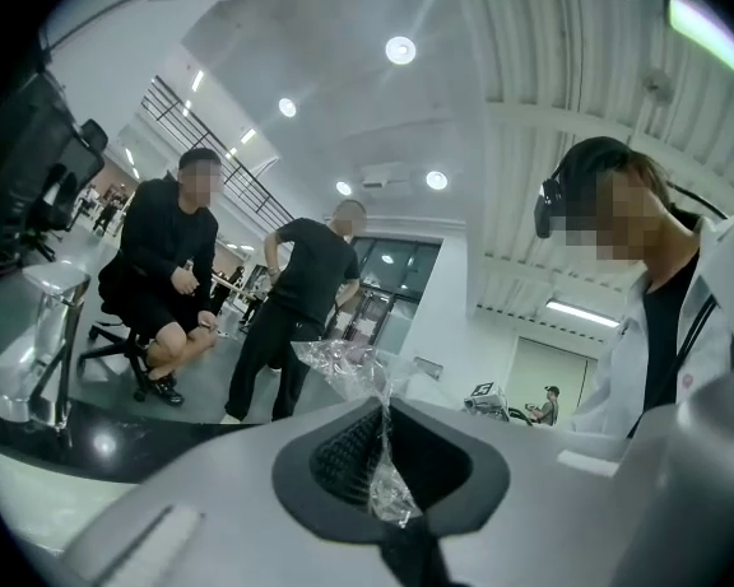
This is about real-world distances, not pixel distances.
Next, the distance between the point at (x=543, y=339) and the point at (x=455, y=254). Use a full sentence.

The actual distance between the point at (x=543, y=339) and the point at (x=455, y=254) is close to 3.07 metres.

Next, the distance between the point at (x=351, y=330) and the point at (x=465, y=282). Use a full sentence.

The actual distance between the point at (x=351, y=330) and the point at (x=465, y=282) is close to 3.47 metres.

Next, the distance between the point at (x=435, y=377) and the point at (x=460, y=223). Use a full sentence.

The actual distance between the point at (x=435, y=377) and the point at (x=460, y=223) is close to 4.21 metres.

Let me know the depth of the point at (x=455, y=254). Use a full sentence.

The point at (x=455, y=254) has a depth from the camera of 4.92 metres.

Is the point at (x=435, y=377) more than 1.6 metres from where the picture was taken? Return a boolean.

True

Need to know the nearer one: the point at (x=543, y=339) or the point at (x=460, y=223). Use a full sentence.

Of the point at (x=543, y=339) and the point at (x=460, y=223), nearest the camera position is the point at (x=543, y=339).

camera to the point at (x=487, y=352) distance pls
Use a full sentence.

The point at (x=487, y=352) lies at roughly 3.61 metres from the camera.

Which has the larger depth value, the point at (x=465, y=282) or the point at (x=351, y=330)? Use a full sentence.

Between the point at (x=465, y=282) and the point at (x=351, y=330), the one lying at greater depth is the point at (x=351, y=330).

